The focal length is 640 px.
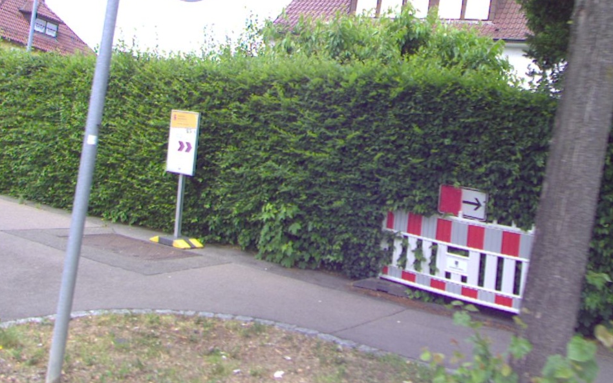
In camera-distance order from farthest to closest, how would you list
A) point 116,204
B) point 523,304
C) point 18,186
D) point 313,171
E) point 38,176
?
point 18,186, point 38,176, point 116,204, point 313,171, point 523,304

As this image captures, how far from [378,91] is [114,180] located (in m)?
4.78

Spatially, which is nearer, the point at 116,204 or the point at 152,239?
the point at 152,239

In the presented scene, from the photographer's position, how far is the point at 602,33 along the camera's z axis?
2993mm

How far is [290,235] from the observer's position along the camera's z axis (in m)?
8.86

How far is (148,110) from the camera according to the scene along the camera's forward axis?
9.80 m

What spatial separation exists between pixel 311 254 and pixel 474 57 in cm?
500

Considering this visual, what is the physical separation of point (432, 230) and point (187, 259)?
120 inches

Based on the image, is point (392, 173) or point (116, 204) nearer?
point (392, 173)

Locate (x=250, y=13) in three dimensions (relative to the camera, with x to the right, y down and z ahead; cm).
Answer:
(-116, -358, 1330)

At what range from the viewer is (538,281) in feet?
10.3

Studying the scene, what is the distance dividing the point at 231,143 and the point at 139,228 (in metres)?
2.28

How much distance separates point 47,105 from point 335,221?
612 cm

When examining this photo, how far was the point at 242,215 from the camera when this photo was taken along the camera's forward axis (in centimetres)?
897

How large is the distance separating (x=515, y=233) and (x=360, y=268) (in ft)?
6.77

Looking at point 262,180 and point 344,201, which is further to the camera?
point 262,180

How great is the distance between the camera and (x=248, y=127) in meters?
8.69

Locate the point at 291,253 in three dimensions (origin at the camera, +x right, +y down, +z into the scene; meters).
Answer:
(-0.18, 0.78, 8.36)

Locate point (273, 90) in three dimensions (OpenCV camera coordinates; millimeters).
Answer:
(-440, -1302, 8584)

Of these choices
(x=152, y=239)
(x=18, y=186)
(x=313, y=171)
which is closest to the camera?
(x=313, y=171)

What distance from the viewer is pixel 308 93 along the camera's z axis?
8.31m

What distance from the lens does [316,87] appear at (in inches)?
320

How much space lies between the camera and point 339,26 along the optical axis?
10949mm
